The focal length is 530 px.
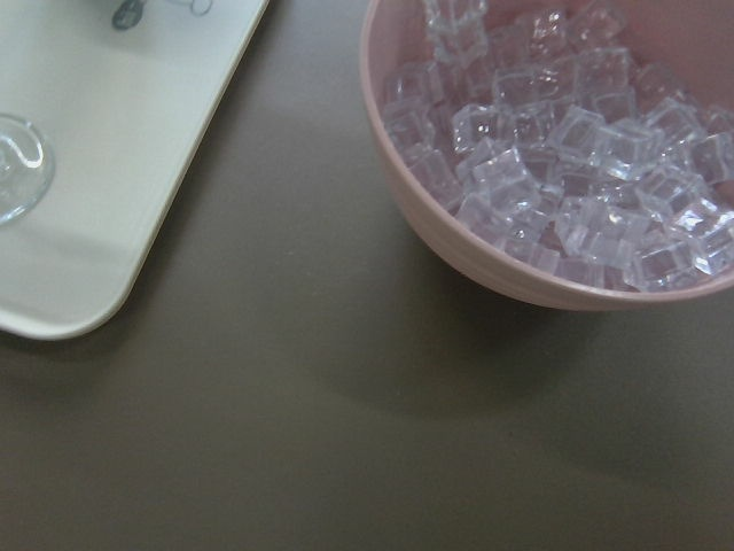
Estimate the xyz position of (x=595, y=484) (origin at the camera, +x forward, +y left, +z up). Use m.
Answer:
(0.236, -0.101, -0.091)

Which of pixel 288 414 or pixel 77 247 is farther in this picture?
pixel 77 247

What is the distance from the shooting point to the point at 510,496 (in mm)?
231

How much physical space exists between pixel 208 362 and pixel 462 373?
120 mm

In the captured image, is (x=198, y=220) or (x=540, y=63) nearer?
(x=540, y=63)

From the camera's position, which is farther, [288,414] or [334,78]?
[334,78]

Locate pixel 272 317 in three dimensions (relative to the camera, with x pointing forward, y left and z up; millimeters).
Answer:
(263, 47, -19)

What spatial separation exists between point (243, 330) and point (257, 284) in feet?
0.08

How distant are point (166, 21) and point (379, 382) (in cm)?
25.6

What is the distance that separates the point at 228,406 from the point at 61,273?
0.344 feet

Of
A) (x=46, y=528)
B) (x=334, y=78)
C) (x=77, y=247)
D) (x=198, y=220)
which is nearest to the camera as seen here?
(x=46, y=528)

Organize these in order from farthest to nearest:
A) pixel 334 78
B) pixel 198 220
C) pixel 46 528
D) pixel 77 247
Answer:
pixel 334 78 → pixel 198 220 → pixel 77 247 → pixel 46 528

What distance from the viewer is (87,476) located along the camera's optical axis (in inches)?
8.75

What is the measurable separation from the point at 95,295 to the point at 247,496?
0.12 meters

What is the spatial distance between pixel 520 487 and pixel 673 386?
0.10 metres

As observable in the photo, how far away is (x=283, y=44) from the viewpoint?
34.8cm

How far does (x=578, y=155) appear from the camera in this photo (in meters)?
0.25

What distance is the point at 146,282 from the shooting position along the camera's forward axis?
0.871 feet

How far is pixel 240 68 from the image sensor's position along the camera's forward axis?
1.101 ft

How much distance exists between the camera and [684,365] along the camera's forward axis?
266 mm

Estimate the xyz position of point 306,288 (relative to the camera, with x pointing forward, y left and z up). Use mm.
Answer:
(271, 31, -5)

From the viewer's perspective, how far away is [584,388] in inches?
10.09

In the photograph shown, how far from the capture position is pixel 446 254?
0.21 meters
